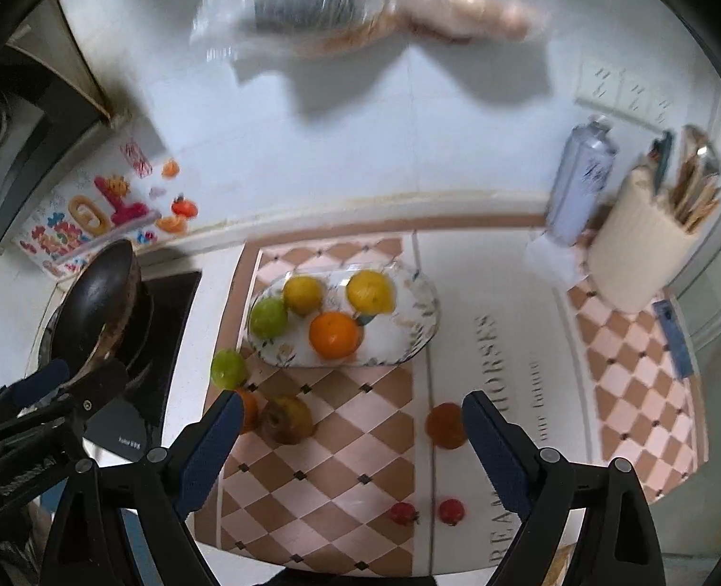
Q1. Can you tell me which is farther away, the spot at pixel (265, 288) or the spot at pixel (221, 451)? Use a full sentence.
A1. Of the spot at pixel (265, 288) and the spot at pixel (221, 451), the one farther from the camera is the spot at pixel (265, 288).

Q2. what depth is the spot at pixel (394, 520) at
(Unit: cm) Use a full sentence.
A2. Along the camera's viewing axis, the spot at pixel (394, 520) is 25.9 centimeters out.

Q3. Estimate depth: the spot at pixel (446, 263). (Unit: cm) Use a full sentence.
A3. The camera is separated from the spot at pixel (446, 263) by 46.7 centimeters.

Q4. the depth at the spot at pixel (538, 398)? (Unit: cm) Use a full sentence.
A4. The camera sees the spot at pixel (538, 398) at a depth of 32.5 centimeters.

Q5. what is distance of the spot at pixel (271, 357) to the camera
(Unit: cm) Use a full sentence.
A5. The spot at pixel (271, 357) lies at roughly 39.6 centimeters from the camera.

Q6. Now find how far the spot at pixel (538, 398) is from the spot at pixel (221, 451). (Unit: cm) Use a full sentence.
A6. The spot at pixel (221, 451) and the spot at pixel (538, 398) sit about 38.7 centimeters from each other.

Q7. Could you estimate how far the spot at pixel (328, 168) is from the camera? (Unit: cm) Use a full sentence.
A7. The picture puts the spot at pixel (328, 168) at a depth of 45.5 centimeters.

